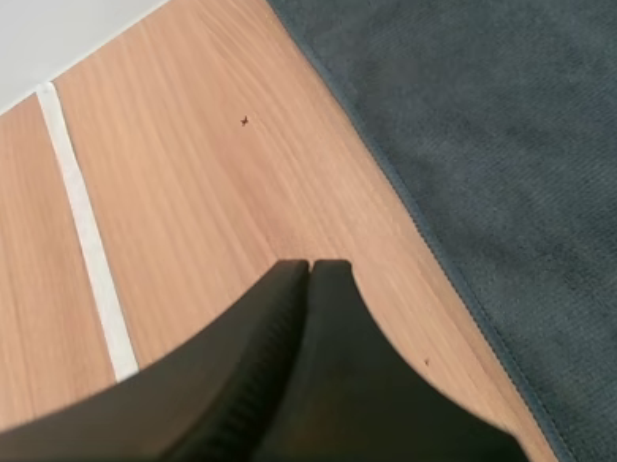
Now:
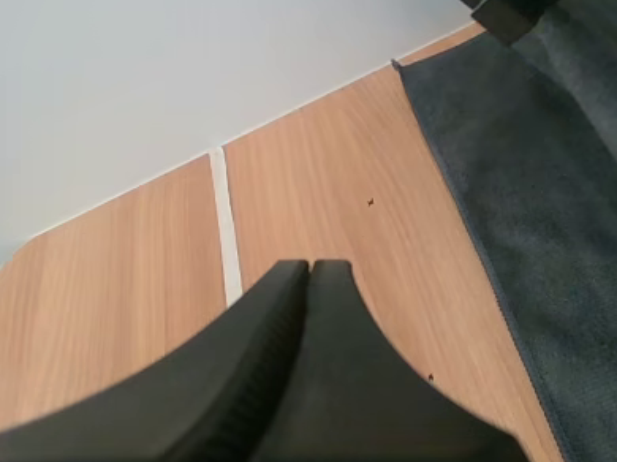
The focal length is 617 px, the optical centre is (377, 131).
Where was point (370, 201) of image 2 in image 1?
[244, 119]
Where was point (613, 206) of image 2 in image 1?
[535, 86]
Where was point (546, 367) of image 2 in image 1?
[484, 291]
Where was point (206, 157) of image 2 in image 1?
[33, 97]
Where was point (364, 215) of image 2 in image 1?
[239, 138]
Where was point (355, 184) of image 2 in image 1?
[223, 105]
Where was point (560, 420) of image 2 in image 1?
[509, 349]
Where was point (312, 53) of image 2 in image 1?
out of view
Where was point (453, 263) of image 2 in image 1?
[356, 183]
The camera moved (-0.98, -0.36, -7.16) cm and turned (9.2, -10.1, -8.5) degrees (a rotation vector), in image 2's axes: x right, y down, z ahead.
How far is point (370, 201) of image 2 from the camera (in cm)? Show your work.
In image 1: (244, 119)
Lens distortion: small
Corrected for the turn = (244, 119) rotated by (-9.2, 10.1, 8.5) degrees = (350, 206)
Shift in x = 350 - 370 = -20 px
Pixels from centre = 350 - 377 = -27 px
Depth = (focal length * move right - pixels from centre * move ahead) / shift = (617 * (-0.98) - (-27) * (-7.16)) / (-20) = (-604.66 - 193.32) / (-20) = -797.98 / (-20) = 39.9 cm
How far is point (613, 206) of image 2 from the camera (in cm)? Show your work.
In image 1: (535, 86)
Lens distortion: small
Corrected for the turn = (535, 86) rotated by (-9.2, 10.1, 8.5) degrees = (656, 220)
Shift in x = 656 - 613 = 43 px
Pixels from centre = 656 - 377 = 279 px
Depth = (focal length * move right - pixels from centre * move ahead) / shift = (617 * (-0.98) - 279 * (-7.16)) / 43 = (-604.66 - (-1997.64)) / 43 = 1392.98 / 43 = 32.4 cm
